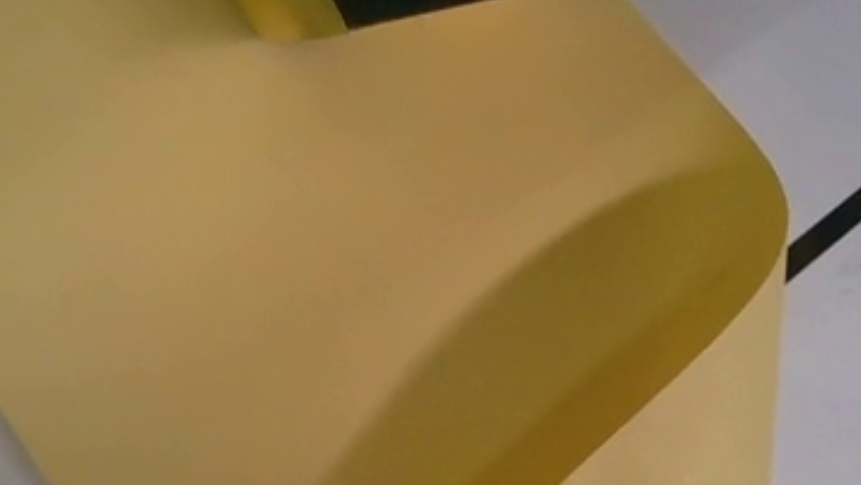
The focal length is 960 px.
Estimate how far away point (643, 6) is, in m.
0.135
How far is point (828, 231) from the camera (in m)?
0.138
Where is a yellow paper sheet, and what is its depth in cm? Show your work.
Position in the image: (306, 311)
Endpoints: (16, 428), (629, 10)
Span in pixels = sqrt((629 - 16)**2 + (428 - 10)**2) = 742 px
Physical span ~ 9.6 cm
Distance = focal length * physical span / span in pixels = 960 * 9.6 / 742 = 12.4 cm
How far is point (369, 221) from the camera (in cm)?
12.1
